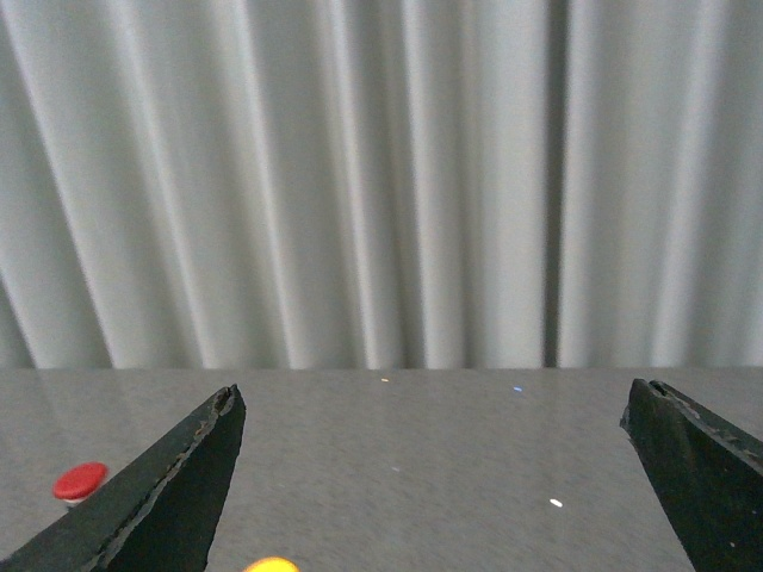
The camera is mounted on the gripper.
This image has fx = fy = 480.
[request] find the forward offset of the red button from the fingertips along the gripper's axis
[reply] 168 mm
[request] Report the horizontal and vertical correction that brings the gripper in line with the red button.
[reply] Left: 239 mm and down: 240 mm
